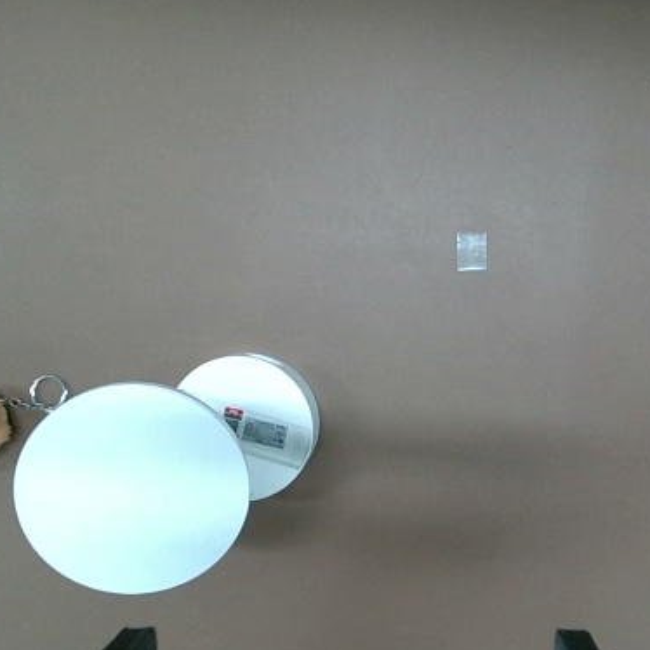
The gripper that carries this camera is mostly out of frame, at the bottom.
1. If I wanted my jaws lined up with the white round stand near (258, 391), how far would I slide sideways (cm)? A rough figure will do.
For the white round stand near (258, 391): 10 centimeters to the left.
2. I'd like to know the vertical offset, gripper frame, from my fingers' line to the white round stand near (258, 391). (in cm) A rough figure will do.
About 3 centimeters up.
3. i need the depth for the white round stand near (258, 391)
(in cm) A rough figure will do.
It's roughly 53 centimeters from the lens.
